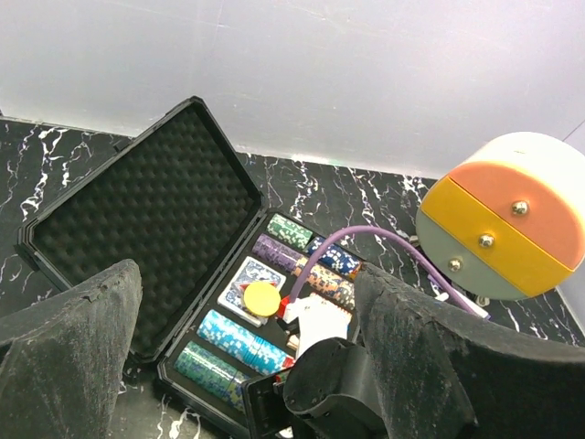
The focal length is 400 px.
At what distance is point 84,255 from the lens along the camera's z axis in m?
0.424

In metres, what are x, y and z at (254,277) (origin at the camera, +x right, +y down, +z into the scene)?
(-0.055, 0.082, 0.560)

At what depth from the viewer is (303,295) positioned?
569 mm

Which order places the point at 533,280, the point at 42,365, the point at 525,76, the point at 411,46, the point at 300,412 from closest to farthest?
the point at 42,365 < the point at 300,412 < the point at 533,280 < the point at 411,46 < the point at 525,76

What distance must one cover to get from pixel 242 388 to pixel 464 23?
68.2 centimetres

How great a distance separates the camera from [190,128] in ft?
1.914

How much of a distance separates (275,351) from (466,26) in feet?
2.039

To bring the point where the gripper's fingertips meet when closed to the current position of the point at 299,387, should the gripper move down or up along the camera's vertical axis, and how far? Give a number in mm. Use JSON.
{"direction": "down", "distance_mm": 95}

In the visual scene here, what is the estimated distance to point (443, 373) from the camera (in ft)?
0.273

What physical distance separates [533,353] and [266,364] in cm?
44.6

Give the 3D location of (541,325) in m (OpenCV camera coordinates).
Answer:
(0.456, 0.195, 0.768)

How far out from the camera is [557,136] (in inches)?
36.27

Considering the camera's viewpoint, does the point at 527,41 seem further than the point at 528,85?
No

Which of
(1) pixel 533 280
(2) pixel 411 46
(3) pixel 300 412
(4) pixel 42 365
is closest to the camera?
(4) pixel 42 365

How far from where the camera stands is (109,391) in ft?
0.365

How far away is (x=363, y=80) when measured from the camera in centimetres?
75.0

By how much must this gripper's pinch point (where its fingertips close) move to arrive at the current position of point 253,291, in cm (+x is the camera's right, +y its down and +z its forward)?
(-3.5, 7.7, 38.0)

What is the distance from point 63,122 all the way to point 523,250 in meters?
0.814

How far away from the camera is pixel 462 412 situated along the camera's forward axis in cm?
7.6

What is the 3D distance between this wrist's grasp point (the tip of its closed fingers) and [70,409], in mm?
75

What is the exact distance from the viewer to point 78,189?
41.3cm

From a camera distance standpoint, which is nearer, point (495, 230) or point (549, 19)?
point (495, 230)

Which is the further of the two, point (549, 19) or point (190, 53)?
point (549, 19)

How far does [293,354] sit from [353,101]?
49.6 centimetres

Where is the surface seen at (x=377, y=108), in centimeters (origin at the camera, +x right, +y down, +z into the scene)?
(16.6, -21.9, 80.2)

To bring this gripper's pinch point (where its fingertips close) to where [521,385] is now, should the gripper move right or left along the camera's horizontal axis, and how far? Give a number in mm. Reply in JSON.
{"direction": "right", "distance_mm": 51}

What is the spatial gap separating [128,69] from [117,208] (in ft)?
1.057
